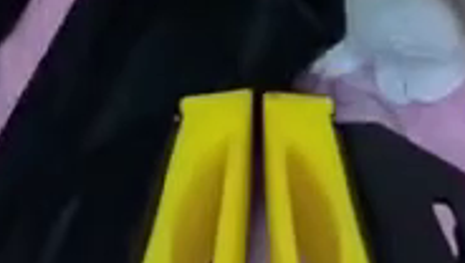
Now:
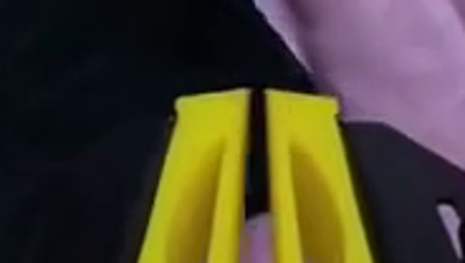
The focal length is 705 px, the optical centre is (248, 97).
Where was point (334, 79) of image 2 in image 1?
out of view
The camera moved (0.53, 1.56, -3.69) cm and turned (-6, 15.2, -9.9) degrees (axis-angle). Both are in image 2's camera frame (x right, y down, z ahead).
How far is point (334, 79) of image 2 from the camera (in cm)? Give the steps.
In image 1: out of view, so can't triangulate
Depth by eye ≈ 21.7 cm
